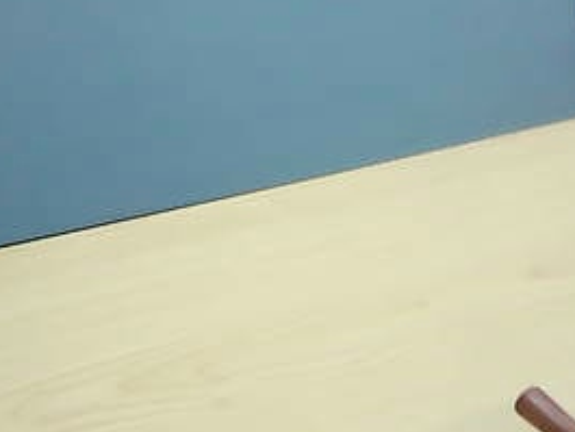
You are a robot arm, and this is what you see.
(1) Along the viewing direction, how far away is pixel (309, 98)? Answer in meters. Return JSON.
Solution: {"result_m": 2.09}
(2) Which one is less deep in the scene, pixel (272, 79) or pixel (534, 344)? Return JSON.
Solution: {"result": "pixel (534, 344)"}
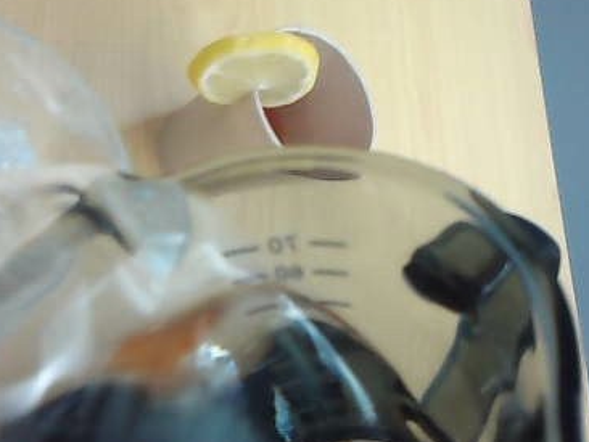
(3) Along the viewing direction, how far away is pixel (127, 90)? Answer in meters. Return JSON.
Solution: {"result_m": 0.38}
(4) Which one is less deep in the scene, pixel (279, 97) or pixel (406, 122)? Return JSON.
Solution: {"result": "pixel (279, 97)"}
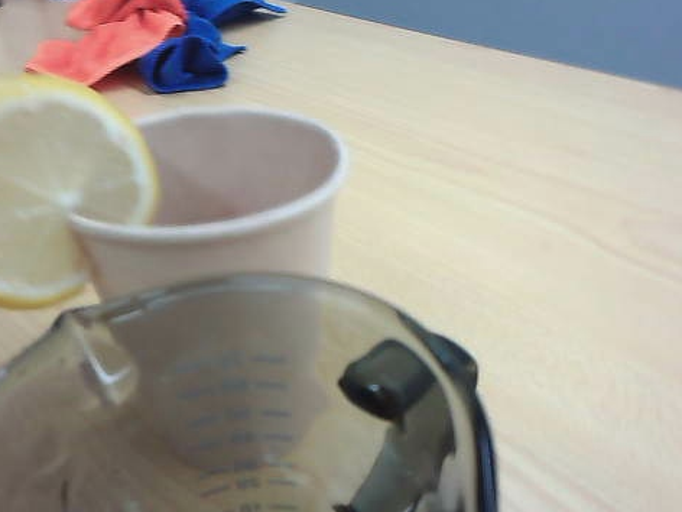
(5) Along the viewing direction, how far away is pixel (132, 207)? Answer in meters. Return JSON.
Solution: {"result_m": 0.16}
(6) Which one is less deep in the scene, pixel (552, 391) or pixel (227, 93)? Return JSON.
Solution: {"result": "pixel (552, 391)"}
